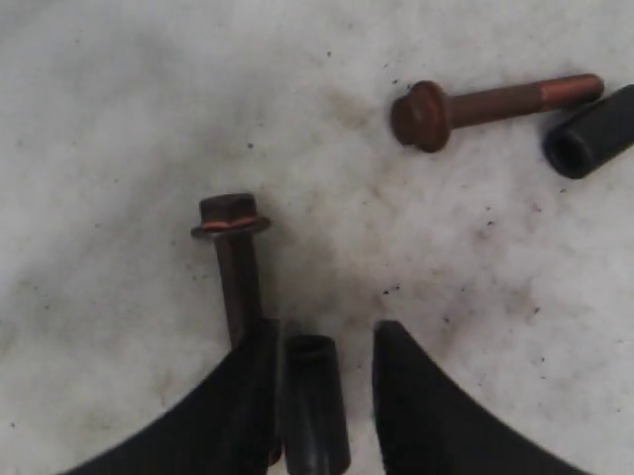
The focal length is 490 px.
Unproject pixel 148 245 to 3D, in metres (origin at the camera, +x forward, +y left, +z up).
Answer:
(0.130, 0.045, -0.008)

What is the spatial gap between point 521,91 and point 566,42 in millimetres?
31

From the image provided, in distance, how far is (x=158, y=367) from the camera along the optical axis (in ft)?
0.433

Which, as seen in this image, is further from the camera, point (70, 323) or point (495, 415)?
point (495, 415)

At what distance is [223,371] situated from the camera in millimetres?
89

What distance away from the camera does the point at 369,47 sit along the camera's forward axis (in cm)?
14.4

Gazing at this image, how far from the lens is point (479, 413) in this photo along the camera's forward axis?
0.253ft

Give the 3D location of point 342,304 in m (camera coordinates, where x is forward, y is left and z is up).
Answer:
(0.145, -0.007, -0.026)

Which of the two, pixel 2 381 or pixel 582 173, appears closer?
pixel 2 381

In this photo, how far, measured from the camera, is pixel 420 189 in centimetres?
15.0

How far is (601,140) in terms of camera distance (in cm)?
14.8

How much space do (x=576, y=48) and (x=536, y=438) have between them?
0.430ft

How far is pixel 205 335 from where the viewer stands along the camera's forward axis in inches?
5.31

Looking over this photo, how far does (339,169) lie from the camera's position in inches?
5.63

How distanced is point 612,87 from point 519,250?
0.065m

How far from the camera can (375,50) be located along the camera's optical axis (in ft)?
0.474

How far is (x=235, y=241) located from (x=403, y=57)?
75mm

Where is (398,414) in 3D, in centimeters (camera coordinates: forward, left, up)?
(9.1, -1.5, -3.6)

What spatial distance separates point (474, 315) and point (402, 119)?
6.7 centimetres

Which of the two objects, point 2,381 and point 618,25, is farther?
point 618,25

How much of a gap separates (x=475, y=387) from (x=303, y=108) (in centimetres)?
10.4
